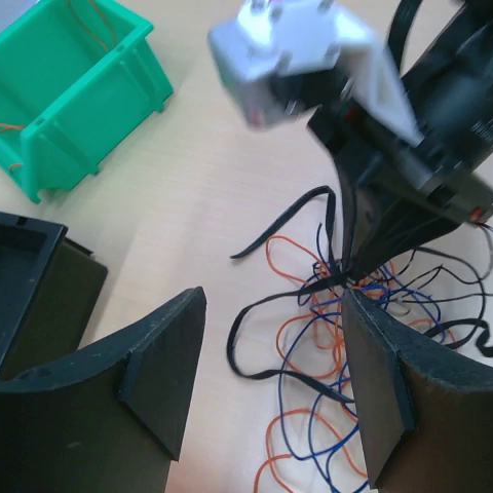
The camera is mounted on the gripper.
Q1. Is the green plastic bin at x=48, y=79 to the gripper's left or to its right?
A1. left

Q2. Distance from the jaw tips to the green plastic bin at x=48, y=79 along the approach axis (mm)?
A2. around 310 mm

